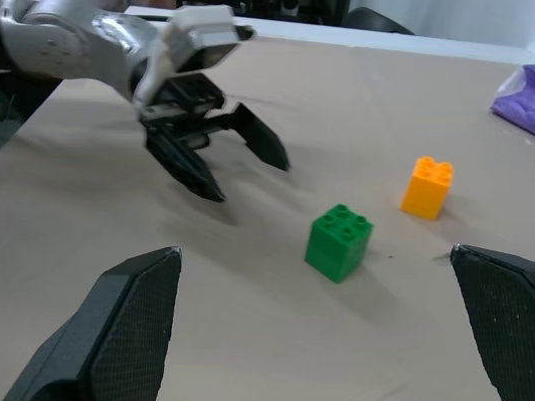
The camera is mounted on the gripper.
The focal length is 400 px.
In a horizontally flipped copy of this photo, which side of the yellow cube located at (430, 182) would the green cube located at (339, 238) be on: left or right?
Right.
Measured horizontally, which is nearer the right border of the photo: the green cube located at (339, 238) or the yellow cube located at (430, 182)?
The yellow cube.
